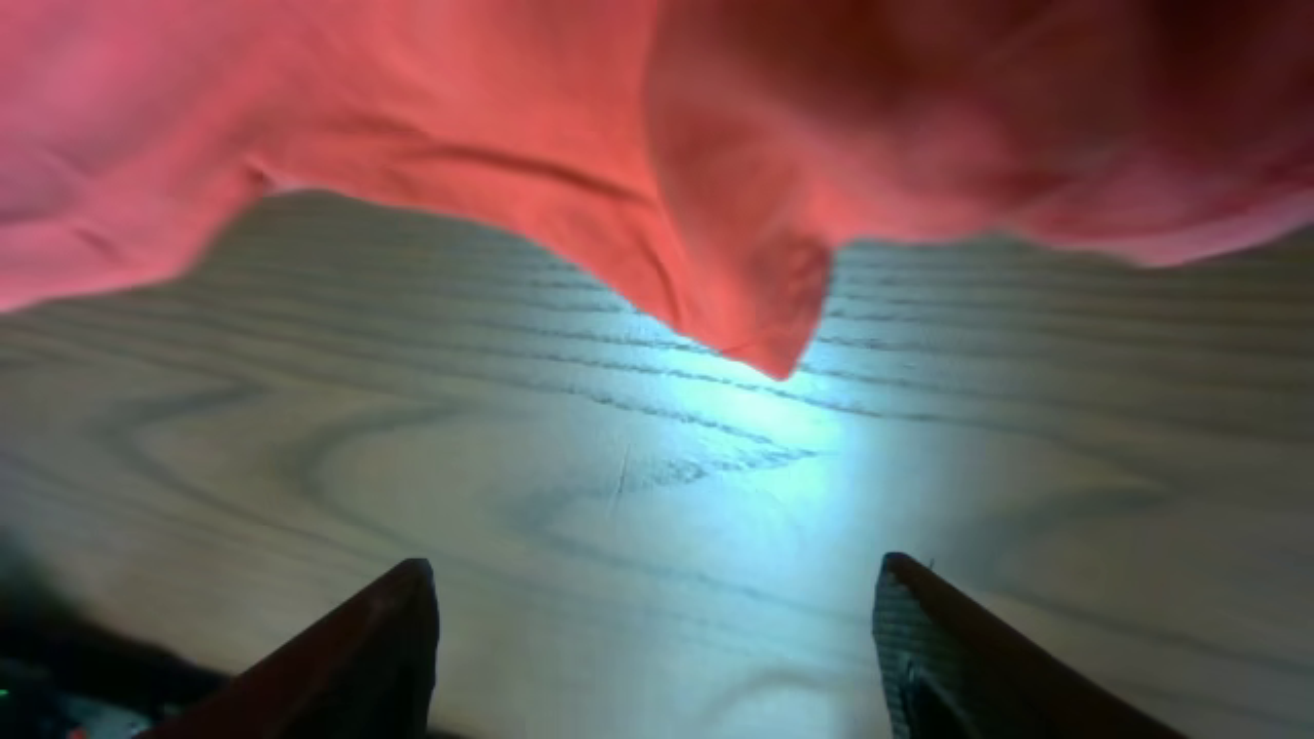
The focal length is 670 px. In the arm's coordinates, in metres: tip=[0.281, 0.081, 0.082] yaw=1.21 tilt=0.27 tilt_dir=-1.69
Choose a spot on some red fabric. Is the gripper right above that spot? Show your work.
Red fabric: pixel (690, 136)
Going straight down, the gripper lands at: (744, 341)
Error right in the image ≈ -0.015 m
Error up in the image ≈ 0.051 m
Image right, in the arm's axes = (cos(yaw), sin(yaw)) = (cos(1.21), sin(1.21)) = (0.353, 0.936)
Image up, in the arm's axes = (-sin(yaw), cos(yaw)) = (-0.936, 0.353)
Move = error right · image right + error up · image up = -0.015 · (0.353, 0.936) + 0.051 · (-0.936, 0.353) = (-0.053, 0.004) m
Goal = tip + move = (0.281, 0.081) + (-0.053, 0.004) = (0.228, 0.085) m
Distance to move = √((-0.053)² + 0.004²) = 0.053 m
Lined up (within 0.02 m)? 0.053 ≥ 0.02, so no
